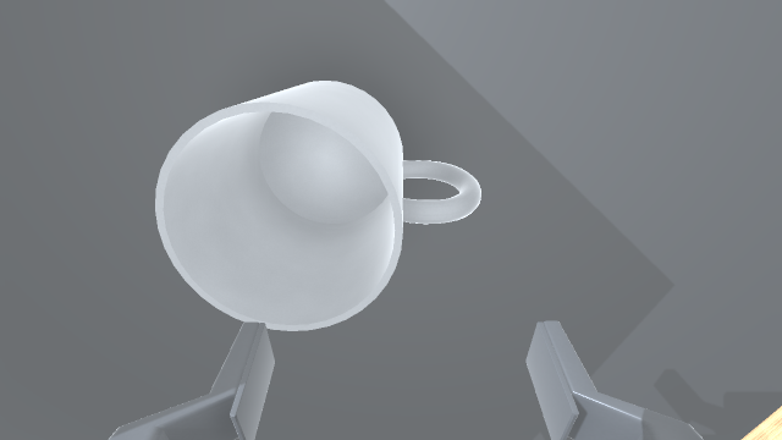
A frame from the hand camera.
**Along the approach axis, how far is the mug located at 296,204 ahead of the jaws (mm)? Answer in JSON.**
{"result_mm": 142}

**How much space is there between your fingertips and the point at 225,295 (mm)? Answer in JSON.**
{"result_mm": 87}

**Is the mug located at 296,204 left or right of the robot hand? Answer in JSON.**
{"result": "left"}

**If I wanted my jaws lined up with the point at 150,105, how far would I slide sideways (mm)? Answer in JSON. Count right as positive.**
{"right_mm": -146}

